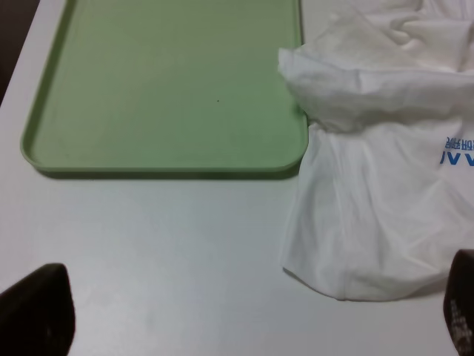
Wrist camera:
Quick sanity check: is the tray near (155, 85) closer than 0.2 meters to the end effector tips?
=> No
